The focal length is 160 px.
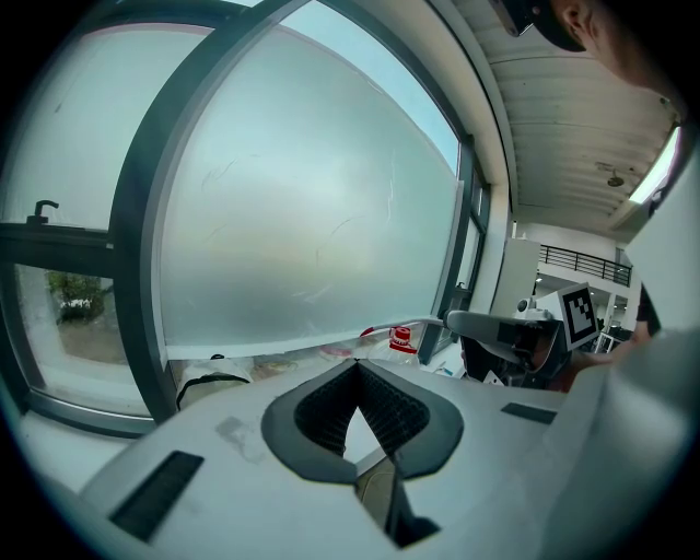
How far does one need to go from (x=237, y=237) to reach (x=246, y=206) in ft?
0.309

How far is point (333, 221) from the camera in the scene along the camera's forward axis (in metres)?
0.585

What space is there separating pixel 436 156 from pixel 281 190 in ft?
3.518

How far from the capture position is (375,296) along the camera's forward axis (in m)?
0.828

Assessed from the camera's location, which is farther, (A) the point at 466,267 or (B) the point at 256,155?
(A) the point at 466,267

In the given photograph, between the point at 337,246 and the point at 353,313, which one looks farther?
the point at 353,313

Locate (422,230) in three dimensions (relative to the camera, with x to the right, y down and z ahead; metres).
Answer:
(0.425, -0.300, 0.963)

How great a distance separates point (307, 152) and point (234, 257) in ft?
1.339

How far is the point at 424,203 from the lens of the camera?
92.2 centimetres

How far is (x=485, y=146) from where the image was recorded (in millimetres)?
1133

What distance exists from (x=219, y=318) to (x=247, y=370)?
0.730 ft

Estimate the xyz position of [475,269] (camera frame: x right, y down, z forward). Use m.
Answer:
(1.538, -0.111, 1.831)

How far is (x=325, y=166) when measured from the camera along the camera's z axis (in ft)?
1.673

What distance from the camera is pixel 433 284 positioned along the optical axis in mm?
1233

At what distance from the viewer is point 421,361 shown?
139.0cm

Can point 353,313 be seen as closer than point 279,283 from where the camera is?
No

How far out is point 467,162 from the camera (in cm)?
114.1

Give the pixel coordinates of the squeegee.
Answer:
(404, 324)
